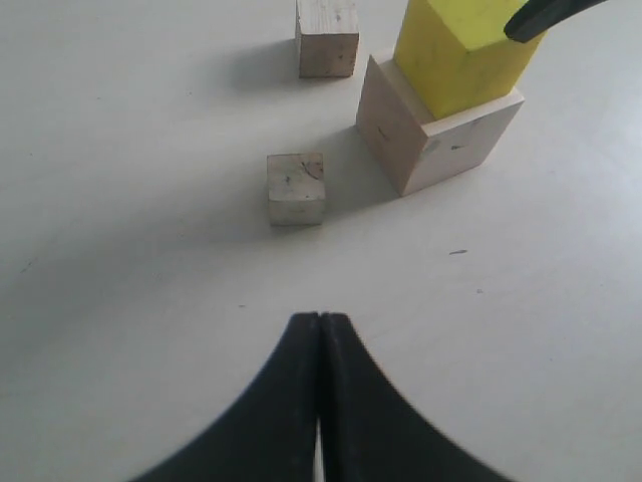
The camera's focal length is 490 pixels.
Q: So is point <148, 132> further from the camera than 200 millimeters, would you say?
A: Yes
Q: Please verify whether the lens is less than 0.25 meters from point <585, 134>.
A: No
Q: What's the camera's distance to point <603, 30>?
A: Approximately 49.5 centimeters
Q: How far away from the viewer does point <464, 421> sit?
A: Approximately 31.6 centimeters
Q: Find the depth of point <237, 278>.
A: Approximately 35.0 centimeters
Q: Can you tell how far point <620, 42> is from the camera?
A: Approximately 48.8 centimeters
